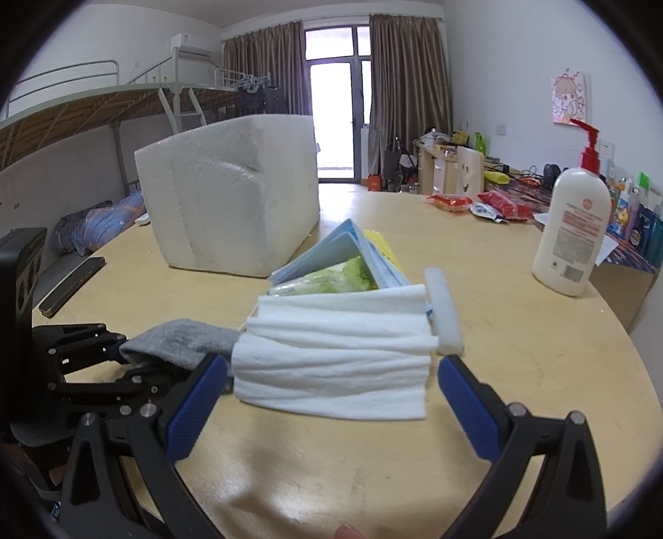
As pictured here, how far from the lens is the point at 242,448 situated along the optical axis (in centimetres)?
11.5

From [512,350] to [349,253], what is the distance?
0.508 feet

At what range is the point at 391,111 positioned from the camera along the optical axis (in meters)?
2.777

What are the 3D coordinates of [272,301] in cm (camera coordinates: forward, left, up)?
(16.6, 4.0, -1.3)

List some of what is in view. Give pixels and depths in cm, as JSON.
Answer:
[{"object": "white towel", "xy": [336, 353], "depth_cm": 13.6}]

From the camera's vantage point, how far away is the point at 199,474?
9.6cm

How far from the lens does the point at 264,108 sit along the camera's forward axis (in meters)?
2.658

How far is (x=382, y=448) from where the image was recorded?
0.114 m

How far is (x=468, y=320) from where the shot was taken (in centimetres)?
19.2

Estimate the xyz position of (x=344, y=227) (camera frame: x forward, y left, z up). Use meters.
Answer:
(0.194, -0.010, 0.043)

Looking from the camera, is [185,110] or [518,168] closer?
[518,168]

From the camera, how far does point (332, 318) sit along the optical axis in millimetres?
151

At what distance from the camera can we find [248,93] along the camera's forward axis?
217.8 centimetres

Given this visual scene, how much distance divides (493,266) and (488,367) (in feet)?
0.526

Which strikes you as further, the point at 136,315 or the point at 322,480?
the point at 136,315

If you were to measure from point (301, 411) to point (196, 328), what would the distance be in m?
0.088

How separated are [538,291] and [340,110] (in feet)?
12.440

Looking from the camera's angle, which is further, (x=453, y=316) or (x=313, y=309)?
(x=453, y=316)
